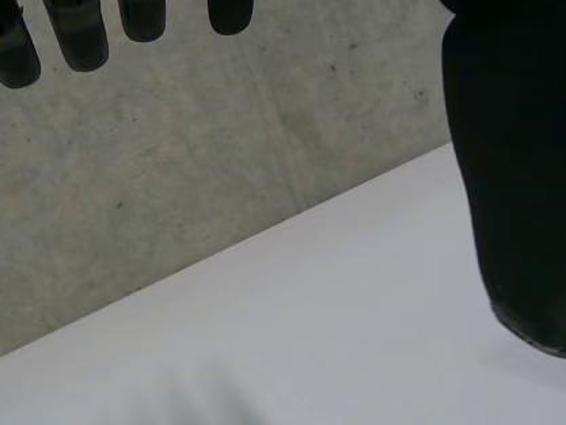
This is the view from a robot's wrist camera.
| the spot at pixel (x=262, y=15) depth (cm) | 64.0 |
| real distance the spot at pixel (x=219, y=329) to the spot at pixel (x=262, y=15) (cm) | 39.3 |
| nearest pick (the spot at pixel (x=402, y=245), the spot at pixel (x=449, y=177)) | spot at pixel (x=402, y=245) |
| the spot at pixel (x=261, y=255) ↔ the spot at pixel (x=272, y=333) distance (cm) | 18.6 |
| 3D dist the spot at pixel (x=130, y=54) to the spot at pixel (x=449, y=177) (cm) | 37.6 |
